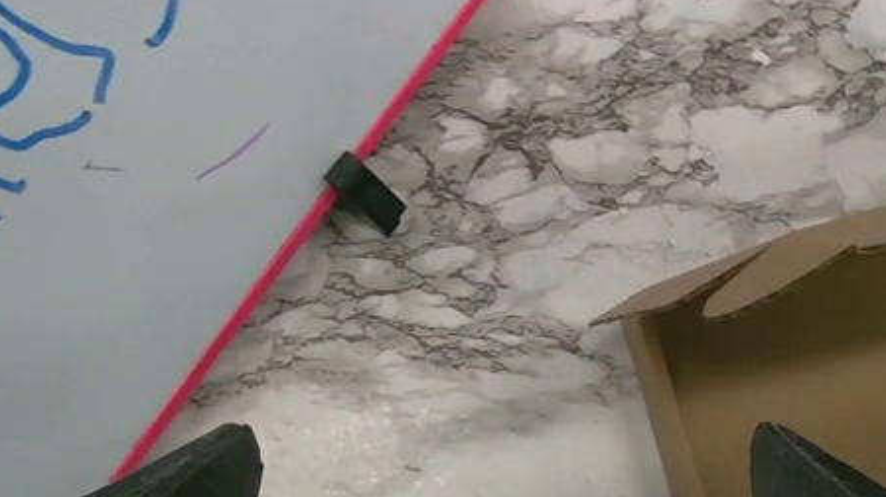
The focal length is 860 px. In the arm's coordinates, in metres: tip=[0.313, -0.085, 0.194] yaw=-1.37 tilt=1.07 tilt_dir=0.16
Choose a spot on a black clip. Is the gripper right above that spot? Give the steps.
Black clip: pixel (364, 192)
Spot straight below the gripper: (479, 479)
Gap right in the image ≈ -0.043 m
Gap up in the image ≈ 0.099 m
Image right, in the arm's axes = (cos(yaw), sin(yaw)) = (cos(-1.37), sin(-1.37)) = (0.199, -0.980)
Image up, in the arm's axes = (-sin(yaw), cos(yaw)) = (0.980, 0.199)
Move = gap right * image right + gap up * image up = -0.043 * (0.199, -0.980) + 0.099 * (0.980, 0.199) = (0.088, 0.062) m
Target = tip + move = (0.313, -0.085) + (0.088, 0.062) = (0.401, -0.023) m
Length of the move = sqrt(0.088^2 + 0.062^2) = 0.108 m
Lined up (within 0.02 m)? 0.108 >= 0.02, so no
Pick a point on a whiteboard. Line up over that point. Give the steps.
Whiteboard: pixel (56, 60)
Spot straight below the gripper: (479, 479)
Gap right in the image ≈ -0.120 m
Gap up in the image ≈ 0.110 m
Image right, in the arm's axes = (cos(yaw), sin(yaw)) = (cos(-1.37), sin(-1.37)) = (0.199, -0.980)
Image up, in the arm's axes = (-sin(yaw), cos(yaw)) = (0.980, 0.199)
Move = gap right * image right + gap up * image up = -0.120 * (0.199, -0.980) + 0.110 * (0.980, 0.199) = (0.084, 0.139) m
Target = tip + move = (0.313, -0.085) + (0.084, 0.139) = (0.397, 0.054) m
Length of the move = sqrt(0.084^2 + 0.139^2) = 0.162 m
Already lined up (within 0.02 m)? 0.162 >= 0.02, so no
